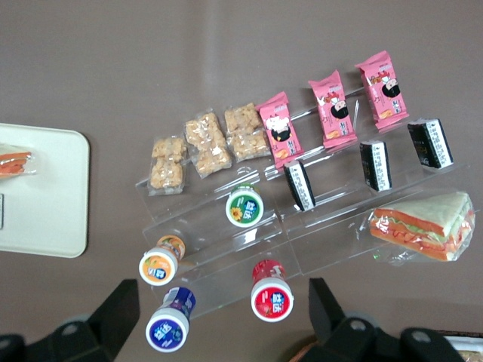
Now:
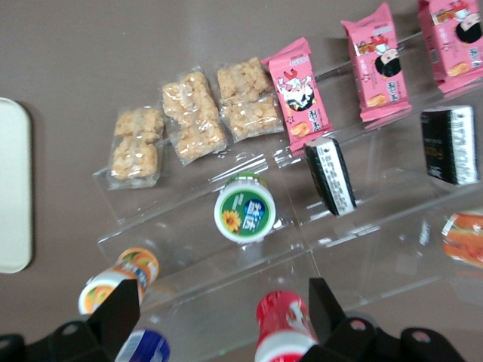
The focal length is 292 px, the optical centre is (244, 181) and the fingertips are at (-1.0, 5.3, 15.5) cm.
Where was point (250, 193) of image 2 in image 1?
[248, 196]
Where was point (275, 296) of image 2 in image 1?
[264, 262]
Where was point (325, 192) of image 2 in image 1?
[295, 196]
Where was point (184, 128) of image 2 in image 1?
[201, 152]
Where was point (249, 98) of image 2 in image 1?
[247, 132]
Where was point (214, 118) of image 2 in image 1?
[223, 146]
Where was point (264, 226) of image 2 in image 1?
[256, 217]
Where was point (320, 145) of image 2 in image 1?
[291, 166]
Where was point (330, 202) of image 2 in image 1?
[299, 202]
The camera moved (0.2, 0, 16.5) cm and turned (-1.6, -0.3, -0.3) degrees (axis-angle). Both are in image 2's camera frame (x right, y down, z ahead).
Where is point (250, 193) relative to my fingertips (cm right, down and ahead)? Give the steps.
Match in image 1: (248, 196)
Lens distortion: small
With the camera's turn undone = (248, 196) rotated by (1.6, 0.3, 0.3) degrees = (249, 188)
Parallax in y = 188 − 193 = -5 px, too small to triangulate
Estimated depth ≈ 25.6 cm
Right of the camera = (x − centre x) × depth / focal length = (250 − 244) × 25.6 / 292 = 0.5 cm
Down from the camera = (y − centre y) × depth / focal length = (193 − 181) × 25.6 / 292 = 1.1 cm
Offset = (right, down, depth) − fingertips = (0.5, 1.1, 25.6) − (-1.0, 5.3, 15.5) = (1.5, -4.2, 10.1) cm
Between the fingers? no
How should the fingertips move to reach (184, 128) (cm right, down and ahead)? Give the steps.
Match in image 1: (201, 152)
Lens distortion: small
With the camera's turn undone = (201, 152) rotated by (1.6, 0.3, 0.3) degrees = (203, 144)
Parallax in x = 203 − 184 = 19 px
Pixels from centre = 203 − 244 = -41 px
Depth = (focal length × move right − pixels from centre × move ahead) / parallax = (292 × 0.2 − (-41) × 16.5) / 19 = (58.4 − (-676.5)) / 19 = 734.9 / 19 = 38.7 cm
Right of the camera = (x − centre x) × depth / focal length = (184 − 244) × 38.7 / 292 = -8.0 cm
Down from the camera = (y − centre y) × depth / focal length = (128 − 181) × 38.7 / 292 = -7.0 cm
Offset = (right, down, depth) − fingertips = (-8.0, -7.0, 38.7) − (-1.0, 5.3, 15.5) = (-7.0, -12.3, 23.2) cm
Between the fingers? no
